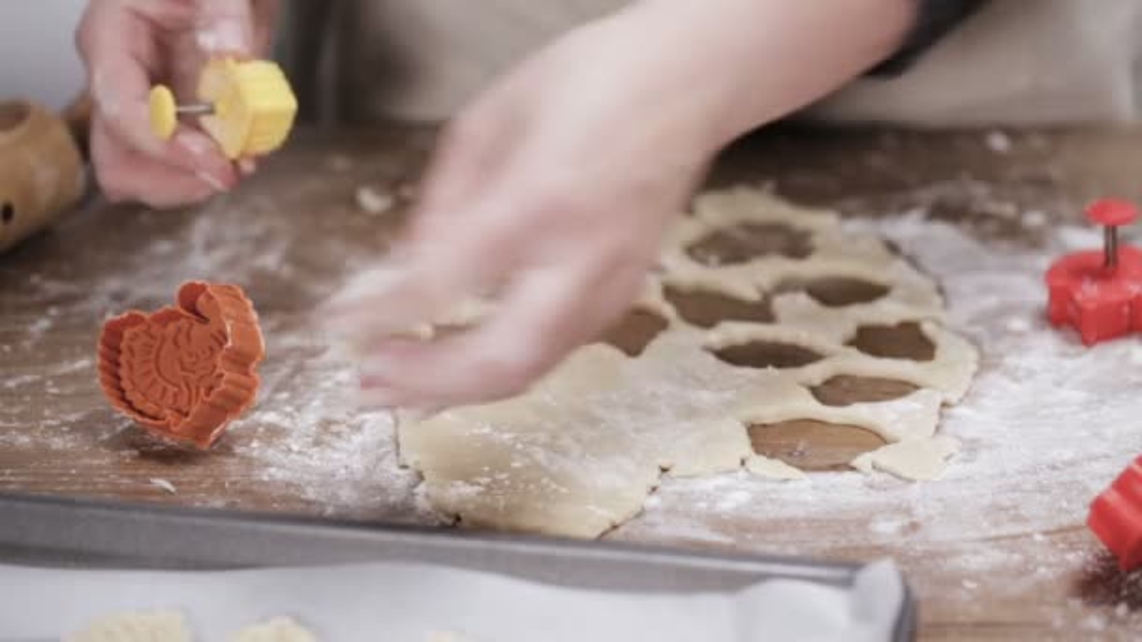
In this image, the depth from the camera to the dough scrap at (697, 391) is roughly 40.6 inches.
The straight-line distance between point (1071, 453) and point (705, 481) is 5.9 inches.
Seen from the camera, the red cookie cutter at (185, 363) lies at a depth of 38.8 inches.
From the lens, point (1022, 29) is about 49.4 inches away.
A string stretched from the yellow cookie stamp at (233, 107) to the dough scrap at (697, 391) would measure 9.1 inches.
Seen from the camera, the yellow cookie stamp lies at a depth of 40.0 inches.
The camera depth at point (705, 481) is 38.0 inches.
